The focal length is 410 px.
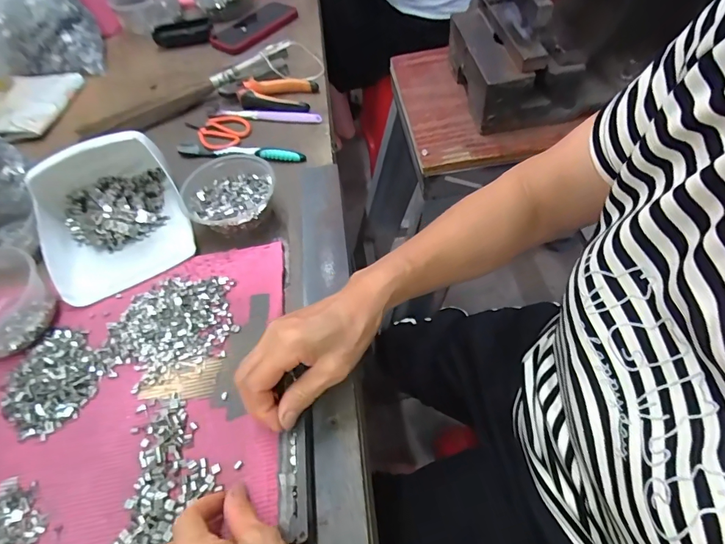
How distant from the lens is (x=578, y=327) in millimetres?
297

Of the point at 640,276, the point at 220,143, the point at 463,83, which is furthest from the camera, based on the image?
the point at 463,83

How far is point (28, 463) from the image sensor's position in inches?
13.74

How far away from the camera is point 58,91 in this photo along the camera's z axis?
69.8 cm

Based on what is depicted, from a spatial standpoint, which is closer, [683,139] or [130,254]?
[683,139]

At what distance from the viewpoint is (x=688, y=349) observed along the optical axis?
0.754 ft

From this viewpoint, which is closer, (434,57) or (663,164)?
(663,164)

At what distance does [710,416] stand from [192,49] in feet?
2.957

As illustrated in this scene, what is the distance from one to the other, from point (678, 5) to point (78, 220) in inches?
30.84

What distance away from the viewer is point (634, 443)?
24.9 cm

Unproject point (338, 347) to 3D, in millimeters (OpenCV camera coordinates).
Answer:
(-18, 56, 306)

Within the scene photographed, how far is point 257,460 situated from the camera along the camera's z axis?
1.095ft

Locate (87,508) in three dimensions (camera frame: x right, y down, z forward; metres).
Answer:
(-0.218, 0.187, 0.326)

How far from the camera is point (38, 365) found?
1.263ft

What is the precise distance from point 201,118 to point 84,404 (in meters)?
0.429

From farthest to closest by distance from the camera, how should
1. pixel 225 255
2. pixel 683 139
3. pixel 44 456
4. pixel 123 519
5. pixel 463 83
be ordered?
pixel 463 83 > pixel 225 255 > pixel 44 456 > pixel 123 519 > pixel 683 139

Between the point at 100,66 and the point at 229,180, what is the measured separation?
0.484 meters

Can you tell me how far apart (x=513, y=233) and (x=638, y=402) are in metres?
0.174

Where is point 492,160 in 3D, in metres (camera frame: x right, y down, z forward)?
(0.182, -0.157, 0.577)

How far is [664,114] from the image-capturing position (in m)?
0.243

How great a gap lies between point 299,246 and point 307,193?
8.5cm

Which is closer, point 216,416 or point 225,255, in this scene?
point 216,416

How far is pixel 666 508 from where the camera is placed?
214 millimetres
